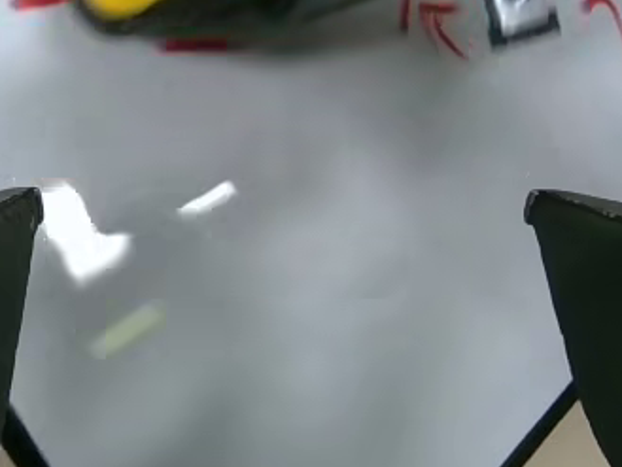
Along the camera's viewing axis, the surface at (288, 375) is 178 mm out.
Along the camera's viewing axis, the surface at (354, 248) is 192 mm out.
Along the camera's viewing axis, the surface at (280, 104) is 190 mm out.
